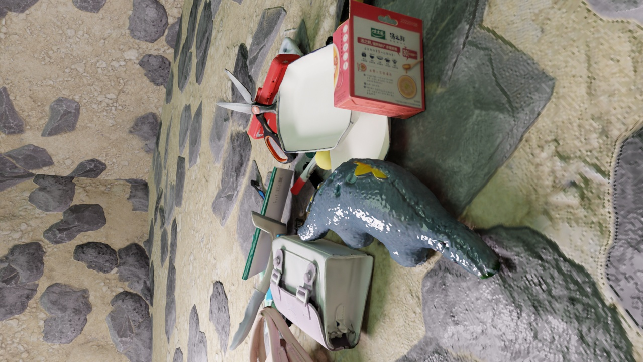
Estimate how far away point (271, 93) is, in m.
0.930
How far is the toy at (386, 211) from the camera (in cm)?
58.2
